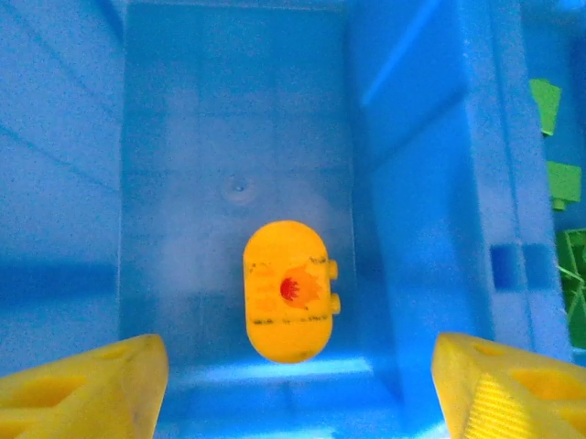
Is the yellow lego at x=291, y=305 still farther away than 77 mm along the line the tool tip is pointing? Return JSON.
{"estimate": false}
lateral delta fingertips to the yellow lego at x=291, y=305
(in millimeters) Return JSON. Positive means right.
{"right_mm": -3}
